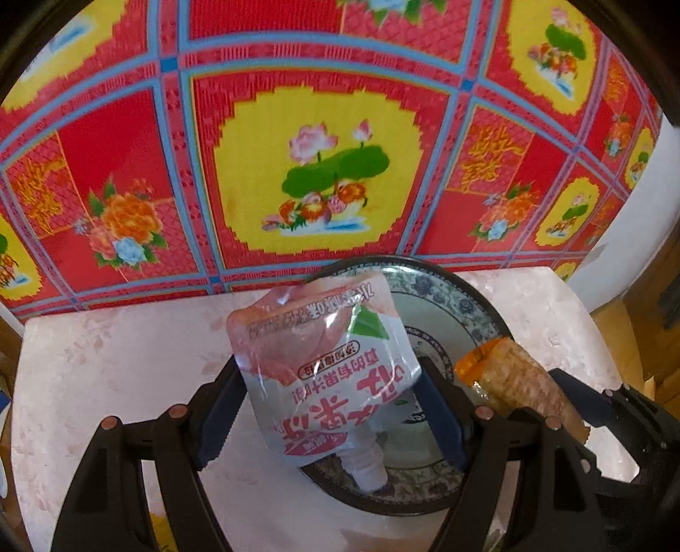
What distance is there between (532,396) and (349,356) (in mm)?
95

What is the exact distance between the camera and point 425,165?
0.450ft

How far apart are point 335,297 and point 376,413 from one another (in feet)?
0.175

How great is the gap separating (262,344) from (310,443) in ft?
0.147

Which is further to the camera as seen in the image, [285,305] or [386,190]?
[386,190]

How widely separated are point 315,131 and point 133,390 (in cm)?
18.7

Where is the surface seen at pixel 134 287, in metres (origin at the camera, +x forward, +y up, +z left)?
(0.160, 0.001, 0.150)

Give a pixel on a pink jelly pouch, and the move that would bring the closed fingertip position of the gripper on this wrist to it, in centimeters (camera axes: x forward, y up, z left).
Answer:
(322, 361), offset (-3.6, 0.8, 0.2)

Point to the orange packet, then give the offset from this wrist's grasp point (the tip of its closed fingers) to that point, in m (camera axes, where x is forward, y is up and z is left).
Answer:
[522,382], offset (-0.035, -0.011, -0.096)

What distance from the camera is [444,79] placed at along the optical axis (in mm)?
91

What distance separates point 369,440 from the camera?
0.325ft

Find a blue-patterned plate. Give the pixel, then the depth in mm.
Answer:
(446, 293), 191 mm

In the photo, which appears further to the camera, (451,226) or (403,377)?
(451,226)

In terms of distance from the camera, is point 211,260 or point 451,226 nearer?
point 211,260

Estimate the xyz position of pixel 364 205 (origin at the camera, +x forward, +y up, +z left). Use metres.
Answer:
(0.155, 0.052, -0.022)

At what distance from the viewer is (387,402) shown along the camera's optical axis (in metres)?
0.093

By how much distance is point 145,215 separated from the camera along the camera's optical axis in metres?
0.120

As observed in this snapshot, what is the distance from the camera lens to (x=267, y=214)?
0.476ft

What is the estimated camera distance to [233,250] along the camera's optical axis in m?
0.161

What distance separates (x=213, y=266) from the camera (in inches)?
6.57
